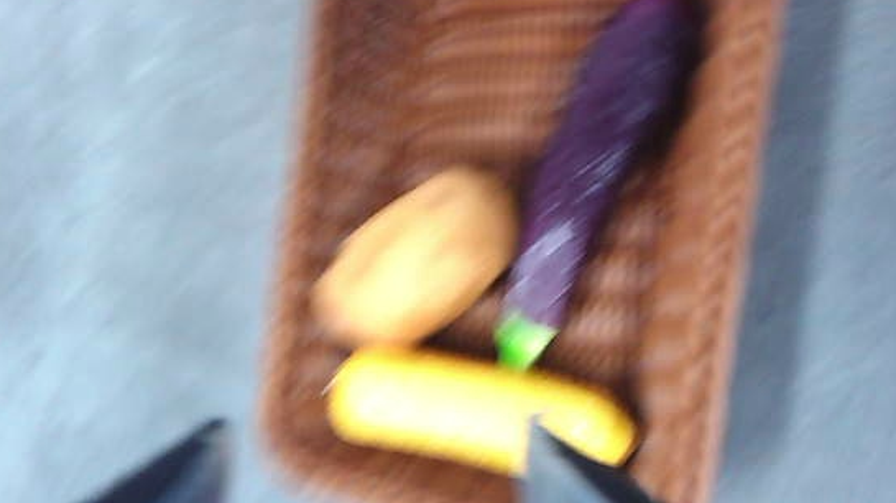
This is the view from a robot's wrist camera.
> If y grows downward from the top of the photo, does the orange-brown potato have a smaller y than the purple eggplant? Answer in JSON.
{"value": "no"}
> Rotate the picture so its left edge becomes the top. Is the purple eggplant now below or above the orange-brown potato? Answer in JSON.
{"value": "below"}
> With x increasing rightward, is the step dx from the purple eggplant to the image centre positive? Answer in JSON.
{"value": "no"}
